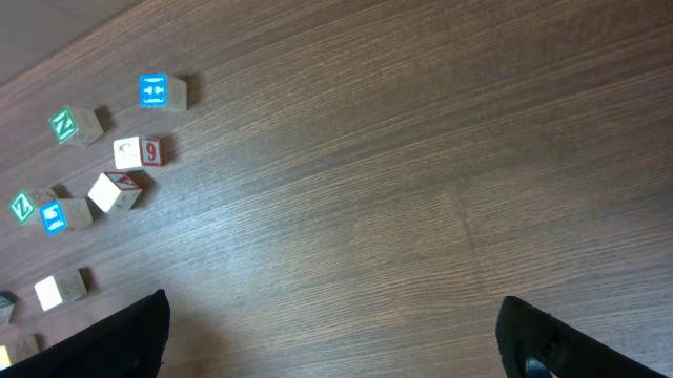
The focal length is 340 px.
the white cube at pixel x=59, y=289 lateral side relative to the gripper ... left
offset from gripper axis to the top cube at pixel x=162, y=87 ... 162 millimeters to the left / 25 millimeters up
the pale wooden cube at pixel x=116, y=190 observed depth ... 333 millimeters
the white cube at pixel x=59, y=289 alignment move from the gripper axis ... 293 millimeters to the left / 175 millimeters down
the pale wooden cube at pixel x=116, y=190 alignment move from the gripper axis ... 215 millimeters to the left / 69 millimeters down
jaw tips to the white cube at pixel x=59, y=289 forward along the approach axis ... 208 millimeters
